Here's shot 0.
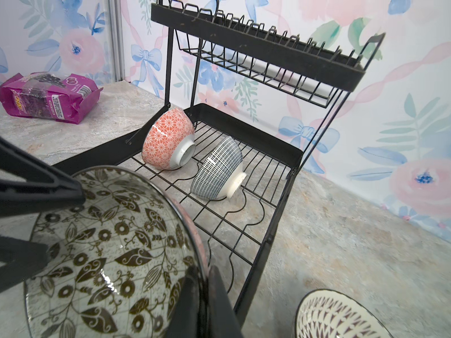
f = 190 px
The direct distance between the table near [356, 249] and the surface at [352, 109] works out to 28.4 cm.
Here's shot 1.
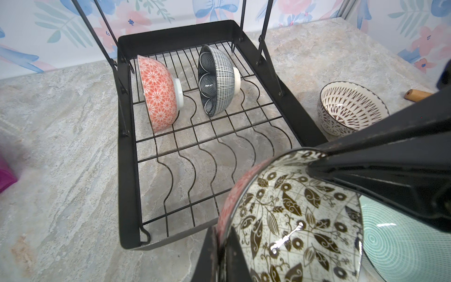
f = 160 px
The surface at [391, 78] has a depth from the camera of 41.0 cm.
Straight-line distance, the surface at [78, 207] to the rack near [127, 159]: 11.5 cm.
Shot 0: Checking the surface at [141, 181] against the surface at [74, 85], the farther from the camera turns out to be the surface at [74, 85].
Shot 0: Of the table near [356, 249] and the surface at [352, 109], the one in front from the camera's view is the table near [356, 249].
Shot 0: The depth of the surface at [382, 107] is 44.9 cm.
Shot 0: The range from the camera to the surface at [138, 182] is 11.3 cm.
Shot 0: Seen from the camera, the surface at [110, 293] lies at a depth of 12.7 cm.
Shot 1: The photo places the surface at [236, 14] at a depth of 49.0 cm.
